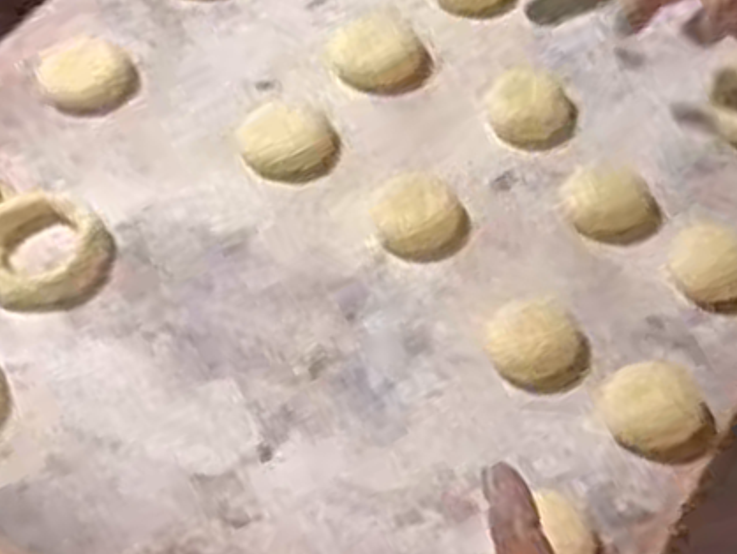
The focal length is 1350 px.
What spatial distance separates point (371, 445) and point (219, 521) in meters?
0.068

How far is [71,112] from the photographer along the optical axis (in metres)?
0.696

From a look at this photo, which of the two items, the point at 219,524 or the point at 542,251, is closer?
the point at 219,524

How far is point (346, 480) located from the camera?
55.2cm

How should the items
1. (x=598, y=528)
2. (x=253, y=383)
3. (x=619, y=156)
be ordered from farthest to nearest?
1. (x=619, y=156)
2. (x=253, y=383)
3. (x=598, y=528)

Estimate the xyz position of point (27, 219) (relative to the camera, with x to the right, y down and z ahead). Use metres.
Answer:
(-0.155, -0.026, 0.647)

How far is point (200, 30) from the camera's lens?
0.722 metres

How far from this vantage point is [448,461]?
0.553 m

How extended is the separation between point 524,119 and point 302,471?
0.215 m

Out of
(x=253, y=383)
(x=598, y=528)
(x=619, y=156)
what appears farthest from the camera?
(x=619, y=156)

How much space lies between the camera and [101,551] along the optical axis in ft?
1.774

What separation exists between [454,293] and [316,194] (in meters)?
0.092

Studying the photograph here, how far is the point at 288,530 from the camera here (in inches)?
21.30

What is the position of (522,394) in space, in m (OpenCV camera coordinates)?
(0.065, 0.050, 0.567)

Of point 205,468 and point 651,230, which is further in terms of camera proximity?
point 651,230

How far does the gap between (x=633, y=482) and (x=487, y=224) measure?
14.9 cm

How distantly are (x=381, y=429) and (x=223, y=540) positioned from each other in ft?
0.257

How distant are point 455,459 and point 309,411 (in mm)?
66

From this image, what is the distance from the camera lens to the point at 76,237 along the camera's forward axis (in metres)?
0.643

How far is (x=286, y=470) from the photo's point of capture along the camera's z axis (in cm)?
55.7

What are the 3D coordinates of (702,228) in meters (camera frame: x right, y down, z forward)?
(0.154, -0.023, 0.612)

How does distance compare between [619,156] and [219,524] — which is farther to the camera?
[619,156]

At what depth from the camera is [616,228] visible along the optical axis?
0.618 meters
